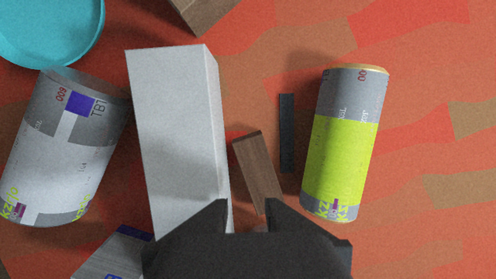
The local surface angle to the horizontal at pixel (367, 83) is 1°.
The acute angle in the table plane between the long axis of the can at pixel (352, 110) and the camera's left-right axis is 82°.
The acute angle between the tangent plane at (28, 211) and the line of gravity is 74°.
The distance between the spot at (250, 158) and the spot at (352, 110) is 94 millimetres.
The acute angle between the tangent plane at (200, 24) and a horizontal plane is 90°.
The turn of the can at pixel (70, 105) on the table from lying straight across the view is 63°.
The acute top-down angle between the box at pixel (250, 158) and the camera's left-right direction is 71°.
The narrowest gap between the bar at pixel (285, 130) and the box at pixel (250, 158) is 6 millimetres.
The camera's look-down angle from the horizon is 80°.
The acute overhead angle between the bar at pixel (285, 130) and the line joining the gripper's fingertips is 89°.
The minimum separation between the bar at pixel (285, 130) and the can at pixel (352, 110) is 12 millimetres.
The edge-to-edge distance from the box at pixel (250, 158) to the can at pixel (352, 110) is 13 millimetres.
